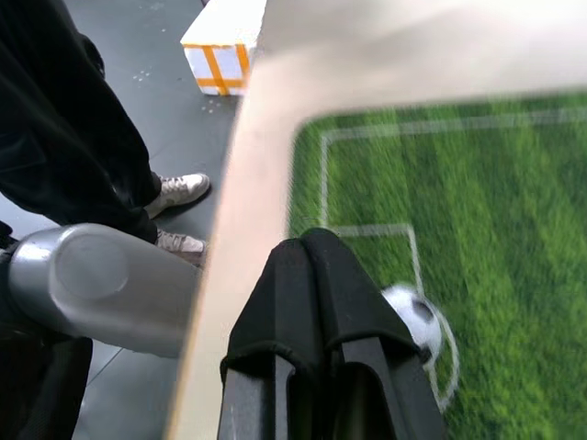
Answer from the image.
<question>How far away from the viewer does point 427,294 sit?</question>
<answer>0.115 metres or so.</answer>
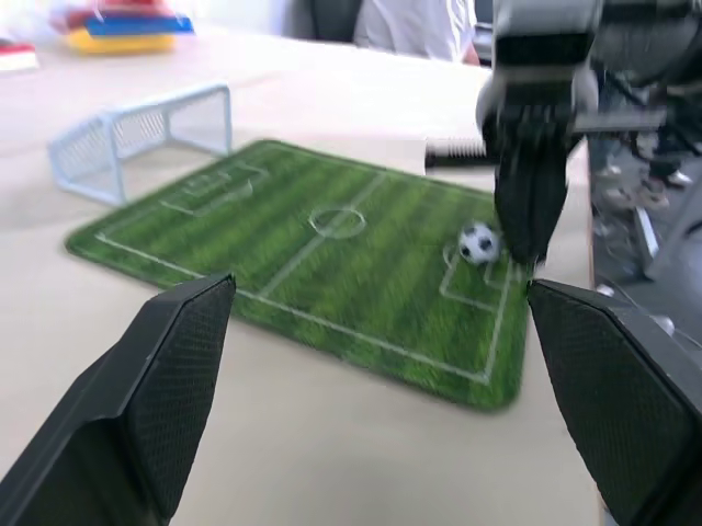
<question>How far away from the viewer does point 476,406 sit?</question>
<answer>0.157 metres or so.</answer>
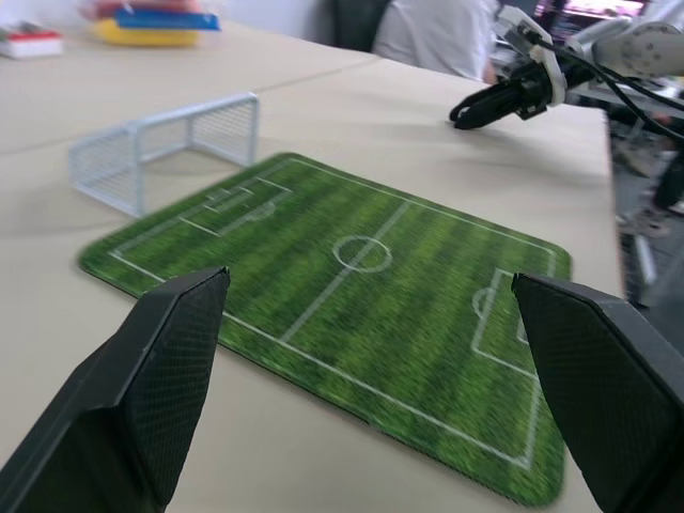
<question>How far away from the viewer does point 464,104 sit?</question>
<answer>0.485 metres or so.</answer>
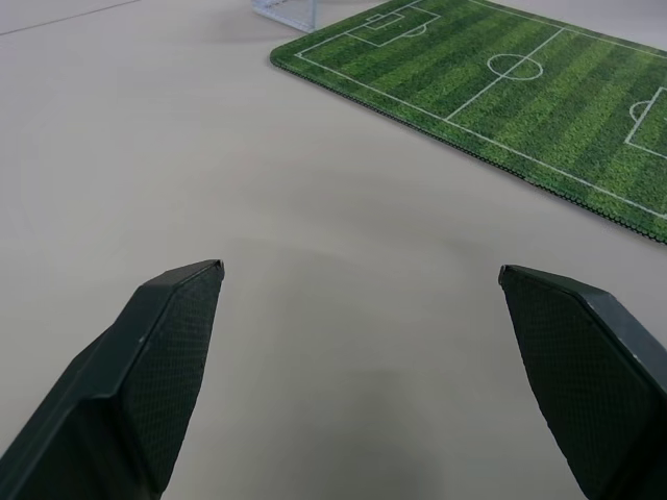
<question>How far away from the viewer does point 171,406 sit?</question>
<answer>0.070 metres or so.</answer>
